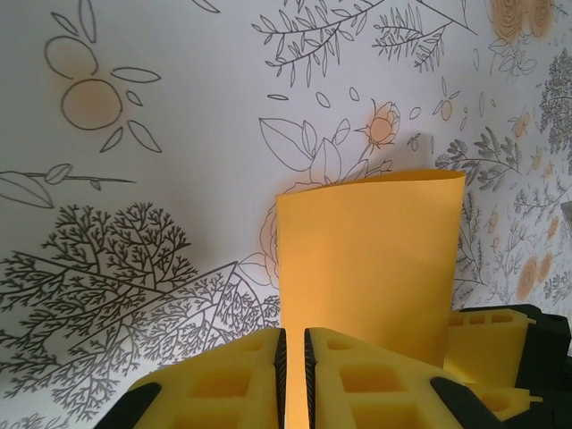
Along the tool axis, the sheet at (366, 259) sits beyond the tool tip by 0.045 meters.
In this image, the sheet at (366, 259) sits on the gripper's right.
